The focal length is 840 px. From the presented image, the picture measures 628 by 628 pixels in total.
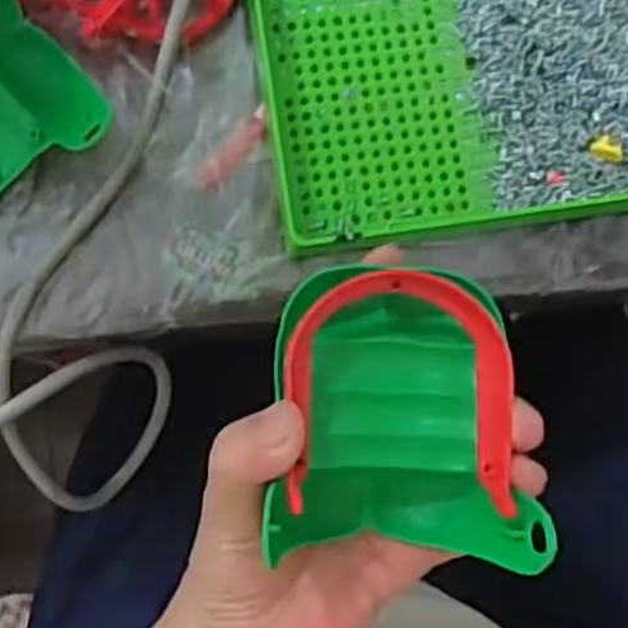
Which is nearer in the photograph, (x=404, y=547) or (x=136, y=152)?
(x=404, y=547)

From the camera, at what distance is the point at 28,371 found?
14.02 inches

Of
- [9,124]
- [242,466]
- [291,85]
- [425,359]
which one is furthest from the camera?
[291,85]

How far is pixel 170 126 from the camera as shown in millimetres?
363

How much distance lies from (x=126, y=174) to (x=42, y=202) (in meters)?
0.038

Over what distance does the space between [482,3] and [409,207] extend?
9.9 cm

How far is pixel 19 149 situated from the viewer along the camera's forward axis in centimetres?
33.4

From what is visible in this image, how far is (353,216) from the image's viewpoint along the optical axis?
1.190 feet

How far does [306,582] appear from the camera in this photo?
30.7 cm

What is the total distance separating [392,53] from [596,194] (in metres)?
0.108

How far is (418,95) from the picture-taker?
0.374 meters

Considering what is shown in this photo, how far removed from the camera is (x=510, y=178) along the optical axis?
0.370 metres

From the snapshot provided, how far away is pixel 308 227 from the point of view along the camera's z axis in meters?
0.357

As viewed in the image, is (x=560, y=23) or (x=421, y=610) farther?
(x=421, y=610)

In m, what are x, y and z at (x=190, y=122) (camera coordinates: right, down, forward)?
(-0.054, -0.084, 0.365)

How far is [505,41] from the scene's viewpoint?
14.62 inches

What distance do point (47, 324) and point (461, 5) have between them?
0.231m

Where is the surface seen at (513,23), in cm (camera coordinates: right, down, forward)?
(8.7, -12.7, 37.1)

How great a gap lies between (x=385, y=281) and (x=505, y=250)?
11.8 cm

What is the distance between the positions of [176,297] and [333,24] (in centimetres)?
14.0

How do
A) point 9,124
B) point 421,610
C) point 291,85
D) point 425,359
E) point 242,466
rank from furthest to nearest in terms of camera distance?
point 421,610
point 291,85
point 9,124
point 425,359
point 242,466

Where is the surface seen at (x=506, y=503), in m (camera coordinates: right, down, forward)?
(0.062, 0.061, 0.274)

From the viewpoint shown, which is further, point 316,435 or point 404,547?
point 404,547
